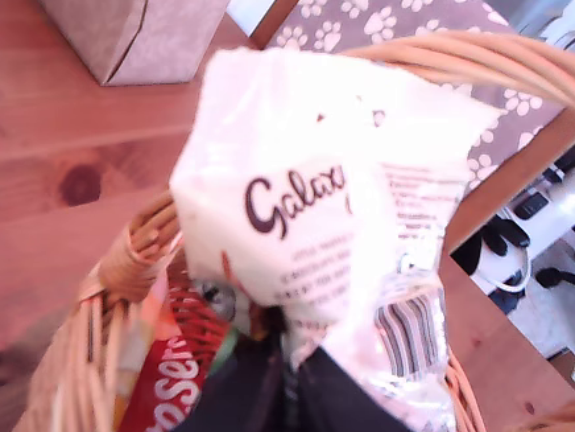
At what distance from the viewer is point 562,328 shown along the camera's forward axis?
2.080 metres

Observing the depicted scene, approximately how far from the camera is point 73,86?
18.33 inches

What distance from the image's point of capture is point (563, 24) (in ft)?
5.813

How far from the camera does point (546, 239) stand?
1.733 meters

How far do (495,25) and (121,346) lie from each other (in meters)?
0.478

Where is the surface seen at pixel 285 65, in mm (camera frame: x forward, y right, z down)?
(130, 0, -33)

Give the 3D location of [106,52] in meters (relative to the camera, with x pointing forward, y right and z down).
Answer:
(0.472, -0.144, -0.130)

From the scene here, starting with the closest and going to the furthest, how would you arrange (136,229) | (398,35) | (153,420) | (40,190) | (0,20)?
(136,229) < (153,420) < (40,190) < (0,20) < (398,35)

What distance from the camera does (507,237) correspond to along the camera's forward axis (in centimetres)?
145.8

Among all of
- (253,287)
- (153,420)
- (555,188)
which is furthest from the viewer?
(555,188)

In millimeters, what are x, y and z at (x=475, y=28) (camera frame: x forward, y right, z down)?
(555, 172, -171)

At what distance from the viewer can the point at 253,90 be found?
0.126 m

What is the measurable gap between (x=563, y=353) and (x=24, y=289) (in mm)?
1949

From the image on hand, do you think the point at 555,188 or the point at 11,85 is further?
the point at 555,188

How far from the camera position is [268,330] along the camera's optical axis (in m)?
0.131

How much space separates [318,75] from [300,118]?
11 millimetres

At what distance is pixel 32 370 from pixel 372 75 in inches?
9.64

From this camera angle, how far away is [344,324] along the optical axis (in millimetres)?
135

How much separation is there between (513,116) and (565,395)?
0.246 m

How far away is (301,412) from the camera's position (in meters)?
0.110

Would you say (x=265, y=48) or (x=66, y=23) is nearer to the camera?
(x=66, y=23)

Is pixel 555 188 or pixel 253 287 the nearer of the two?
pixel 253 287

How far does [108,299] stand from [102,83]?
0.321 meters
